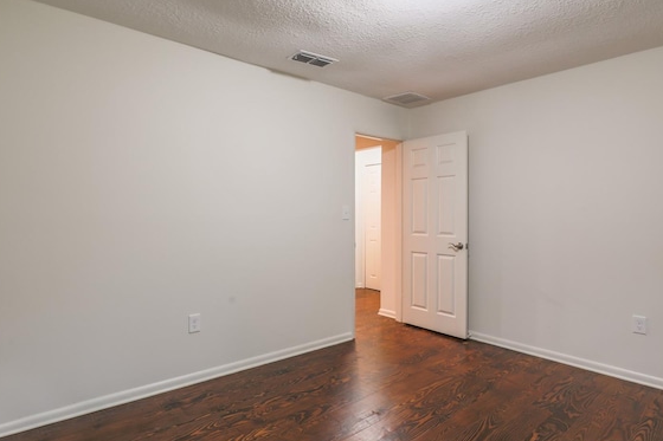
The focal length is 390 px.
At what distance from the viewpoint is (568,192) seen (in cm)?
314

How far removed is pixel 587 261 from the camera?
305cm

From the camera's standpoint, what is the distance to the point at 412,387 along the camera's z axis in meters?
2.74

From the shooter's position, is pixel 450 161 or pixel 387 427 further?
pixel 450 161

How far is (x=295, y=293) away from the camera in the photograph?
341 cm

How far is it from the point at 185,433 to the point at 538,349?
2.81 metres

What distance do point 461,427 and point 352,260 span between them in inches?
72.8

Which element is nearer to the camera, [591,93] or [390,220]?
[591,93]

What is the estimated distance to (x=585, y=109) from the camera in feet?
9.94

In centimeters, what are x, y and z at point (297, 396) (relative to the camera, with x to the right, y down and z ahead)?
(-22, 116, 262)

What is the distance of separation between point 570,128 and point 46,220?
12.3 feet

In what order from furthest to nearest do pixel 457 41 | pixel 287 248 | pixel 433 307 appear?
pixel 433 307, pixel 287 248, pixel 457 41

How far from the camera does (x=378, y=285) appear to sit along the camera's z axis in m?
6.29

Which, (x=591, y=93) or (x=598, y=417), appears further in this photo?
(x=591, y=93)

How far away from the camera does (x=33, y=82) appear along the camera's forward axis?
2.23 metres

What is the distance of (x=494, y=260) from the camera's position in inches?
144

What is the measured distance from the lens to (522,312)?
136 inches

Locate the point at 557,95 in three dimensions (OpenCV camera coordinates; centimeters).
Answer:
(190, -106, 320)

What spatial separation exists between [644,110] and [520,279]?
162 cm

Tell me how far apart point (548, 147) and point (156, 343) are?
341cm

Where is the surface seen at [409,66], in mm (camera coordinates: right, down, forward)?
(629, -1245, 3100)

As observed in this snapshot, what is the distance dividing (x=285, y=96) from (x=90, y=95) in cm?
144

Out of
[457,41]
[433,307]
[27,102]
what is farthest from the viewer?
[433,307]
